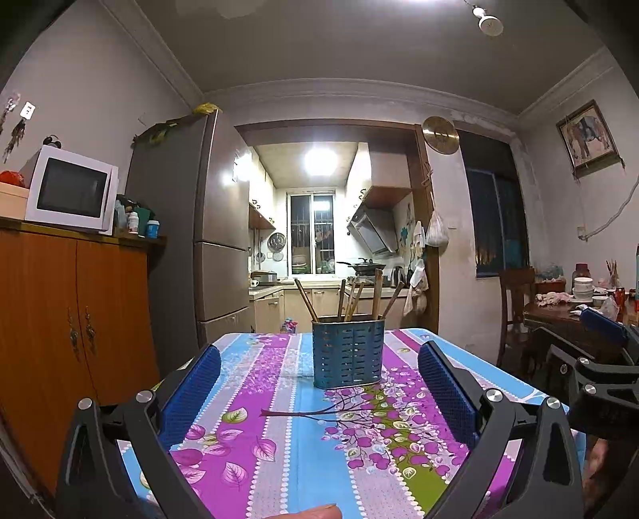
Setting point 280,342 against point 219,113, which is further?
point 219,113

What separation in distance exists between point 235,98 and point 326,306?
2732 mm

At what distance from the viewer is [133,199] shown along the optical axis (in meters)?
1.029

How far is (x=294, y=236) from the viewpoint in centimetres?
396.3

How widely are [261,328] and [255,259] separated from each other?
6.027 ft

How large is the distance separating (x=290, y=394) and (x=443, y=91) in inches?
97.71

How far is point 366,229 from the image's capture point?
2899 millimetres

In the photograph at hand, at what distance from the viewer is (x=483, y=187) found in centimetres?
171.7

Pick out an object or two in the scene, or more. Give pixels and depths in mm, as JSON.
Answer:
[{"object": "floral tabletop", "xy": [280, 439], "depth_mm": 292}, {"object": "blue slotted holder", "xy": [346, 351], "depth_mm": 461}]

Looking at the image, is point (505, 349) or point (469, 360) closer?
point (469, 360)

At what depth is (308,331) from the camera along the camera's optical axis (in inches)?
133.45

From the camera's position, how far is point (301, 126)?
1660 mm

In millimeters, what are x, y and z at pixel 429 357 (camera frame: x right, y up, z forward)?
(51, -39, 99)

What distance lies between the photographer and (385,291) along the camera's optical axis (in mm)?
2042

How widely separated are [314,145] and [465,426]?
280.7 cm

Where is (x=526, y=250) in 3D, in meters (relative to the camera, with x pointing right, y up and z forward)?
(2.032, 0.214, 1.761)

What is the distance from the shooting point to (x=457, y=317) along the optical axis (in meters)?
1.621

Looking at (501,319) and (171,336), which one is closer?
(171,336)
